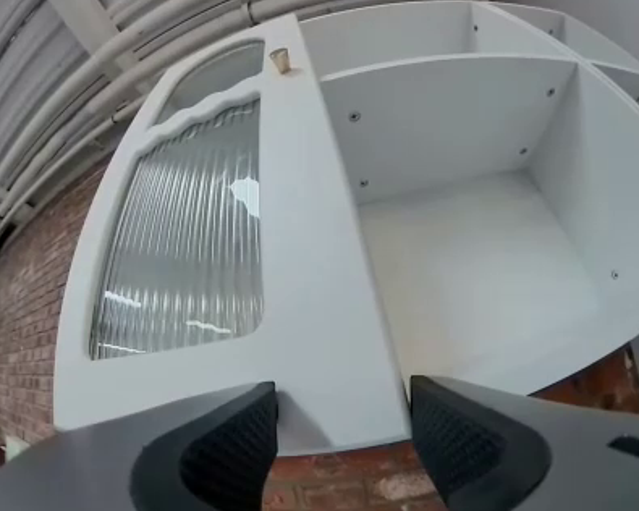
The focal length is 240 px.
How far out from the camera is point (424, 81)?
244 mm

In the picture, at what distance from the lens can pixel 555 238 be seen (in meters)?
0.32

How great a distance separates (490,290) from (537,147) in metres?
0.29

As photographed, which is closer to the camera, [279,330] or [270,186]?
[279,330]

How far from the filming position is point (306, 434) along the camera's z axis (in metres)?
0.09

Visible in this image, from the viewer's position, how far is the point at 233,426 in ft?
0.20

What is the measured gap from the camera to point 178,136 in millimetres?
269

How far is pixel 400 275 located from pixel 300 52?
1.107ft

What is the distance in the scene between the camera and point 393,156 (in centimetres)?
34.7

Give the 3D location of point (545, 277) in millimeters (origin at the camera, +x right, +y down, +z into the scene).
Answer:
(369, 34, 303)

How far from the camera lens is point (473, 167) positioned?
0.38 meters

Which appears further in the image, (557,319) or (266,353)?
(557,319)

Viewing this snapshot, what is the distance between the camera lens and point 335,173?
127 millimetres

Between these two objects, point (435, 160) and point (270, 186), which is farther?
point (435, 160)

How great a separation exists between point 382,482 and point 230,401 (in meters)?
0.41

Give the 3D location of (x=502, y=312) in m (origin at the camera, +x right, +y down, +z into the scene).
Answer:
(0.276, 0.087, 0.306)

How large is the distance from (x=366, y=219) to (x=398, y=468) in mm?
427

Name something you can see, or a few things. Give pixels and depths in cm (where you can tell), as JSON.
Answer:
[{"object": "white cabinet door", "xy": [327, 283], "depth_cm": 10.8}, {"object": "ribbed glass pane", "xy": [181, 228]}, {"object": "small pale knob", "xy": [282, 60], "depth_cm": 21.4}]
